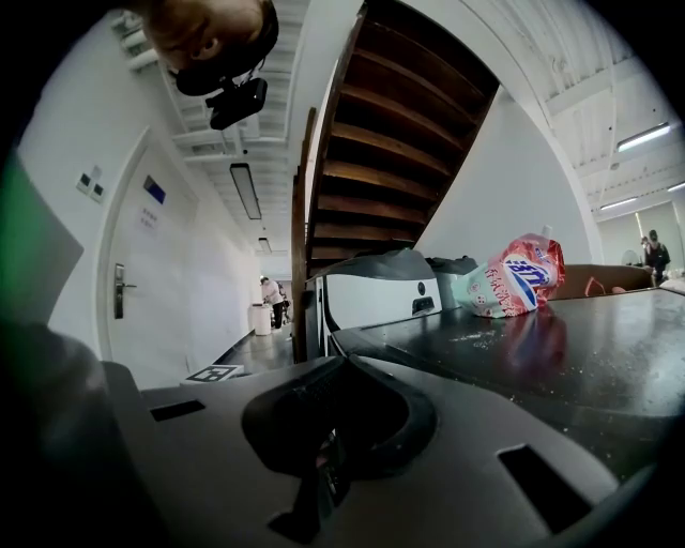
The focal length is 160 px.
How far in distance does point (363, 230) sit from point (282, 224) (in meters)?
2.758

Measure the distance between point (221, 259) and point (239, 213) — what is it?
110.8cm

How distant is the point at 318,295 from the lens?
776mm

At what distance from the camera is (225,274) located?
2667 millimetres

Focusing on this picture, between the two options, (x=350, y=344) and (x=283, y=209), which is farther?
(x=283, y=209)

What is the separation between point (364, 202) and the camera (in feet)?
4.784

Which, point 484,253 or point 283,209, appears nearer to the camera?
point 484,253

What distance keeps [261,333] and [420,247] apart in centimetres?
478.0

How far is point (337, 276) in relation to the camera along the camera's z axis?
651 mm

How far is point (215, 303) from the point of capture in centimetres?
220.5

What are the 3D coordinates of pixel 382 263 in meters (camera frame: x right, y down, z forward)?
(0.142, -0.034, 0.599)

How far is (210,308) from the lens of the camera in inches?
79.03

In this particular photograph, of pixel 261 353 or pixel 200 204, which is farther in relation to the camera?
pixel 261 353

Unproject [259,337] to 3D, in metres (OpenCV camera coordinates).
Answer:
(-2.306, 1.758, 3.952)

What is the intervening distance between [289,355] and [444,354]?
3289 mm

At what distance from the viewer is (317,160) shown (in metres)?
1.066

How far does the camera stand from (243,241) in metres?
3.851
